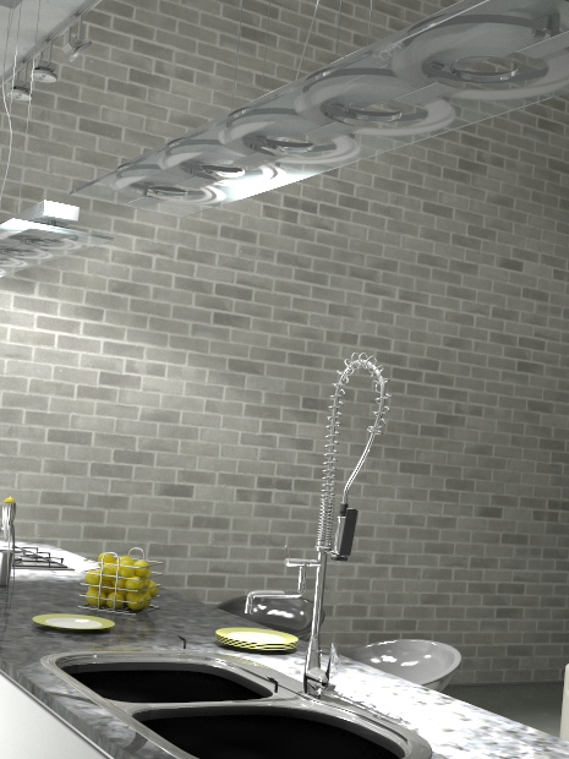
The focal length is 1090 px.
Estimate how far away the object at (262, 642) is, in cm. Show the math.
Opposite edges: (217, 638), (297, 643)
Real size: about 21.1 cm
Size in the image = sqrt((297 - 217)^2 + (643 - 638)^2) = 80 px
Distance from the camera = focal length * real size / size in the image = 1090 * 21.1 / 80 = 287.5 cm
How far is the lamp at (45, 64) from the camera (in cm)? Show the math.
Opposite edges: (47, 43), (53, 83)
Real size: about 15.6 cm
Size in the image = sqrt((53 - 47)^2 + (83 - 43)^2) = 40 px
Distance from the camera = focal length * real size / size in the image = 1090 * 15.6 / 40 = 425.1 cm
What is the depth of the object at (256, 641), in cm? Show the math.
Opposite edges: (216, 636), (297, 642)
Real size: about 21.4 cm
Size in the image = sqrt((297 - 216)^2 + (642 - 636)^2) = 81 px
Distance from the camera = focal length * real size / size in the image = 1090 * 21.4 / 81 = 288.0 cm
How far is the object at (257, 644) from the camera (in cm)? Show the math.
Opposite edges: (218, 642), (297, 645)
Real size: about 20.7 cm
Size in the image = sqrt((297 - 218)^2 + (645 - 642)^2) = 79 px
Distance from the camera = focal length * real size / size in the image = 1090 * 20.7 / 79 = 285.6 cm
